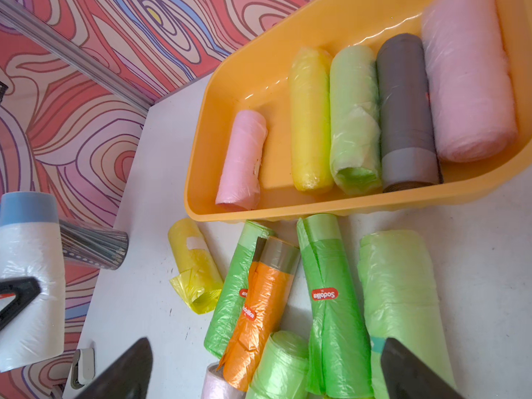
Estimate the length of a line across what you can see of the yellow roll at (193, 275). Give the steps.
True size ≈ 14.1 cm
Endpoints: (172, 226), (209, 311)
Size in the image = √((209 - 172)² + (311 - 226)²) = 93 px
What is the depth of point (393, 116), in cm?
22.5
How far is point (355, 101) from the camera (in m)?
0.244
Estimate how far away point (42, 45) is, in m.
0.575
